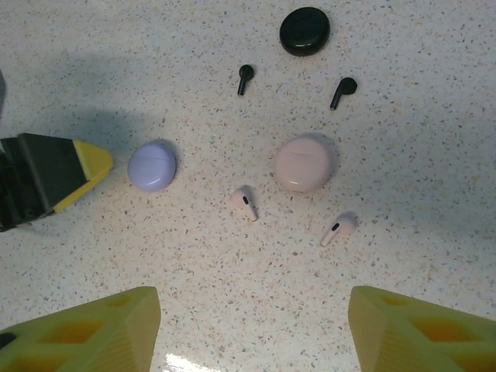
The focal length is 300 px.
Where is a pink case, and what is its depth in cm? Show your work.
Location: (304, 163)
Endpoints: (293, 139), (319, 187)
Apparent span = √((319 − 293)² + (187 − 139)²) = 55 px
Actual span ≈ 4.8 cm
Distance = focal length × actual span / apparent span = 300 × 4.8 / 55 = 26.2 cm
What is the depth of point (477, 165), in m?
0.240
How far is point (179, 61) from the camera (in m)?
0.342
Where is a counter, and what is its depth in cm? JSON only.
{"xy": [434, 155], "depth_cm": 25.0}
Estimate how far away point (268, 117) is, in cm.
29.7
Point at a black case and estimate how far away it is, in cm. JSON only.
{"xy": [304, 31], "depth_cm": 28.8}
